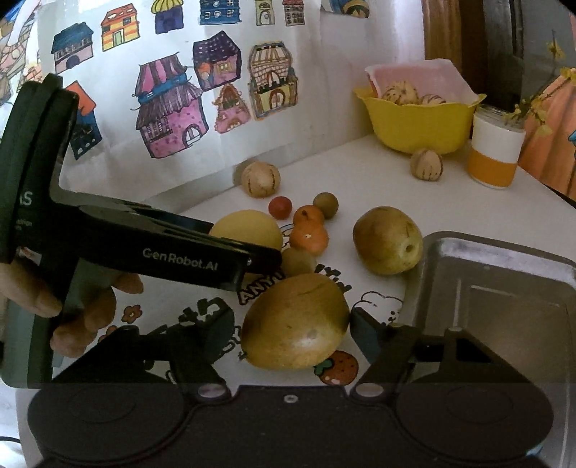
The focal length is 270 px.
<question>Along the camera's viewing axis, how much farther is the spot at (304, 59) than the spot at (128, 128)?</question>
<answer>9 cm</answer>
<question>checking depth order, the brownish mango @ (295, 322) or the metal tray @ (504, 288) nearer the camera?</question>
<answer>the brownish mango</answer>
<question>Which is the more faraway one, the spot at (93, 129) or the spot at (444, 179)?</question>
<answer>the spot at (444, 179)</answer>
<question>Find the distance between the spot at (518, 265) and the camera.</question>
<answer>18 cm</answer>
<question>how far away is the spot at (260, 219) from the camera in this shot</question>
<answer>20 cm</answer>
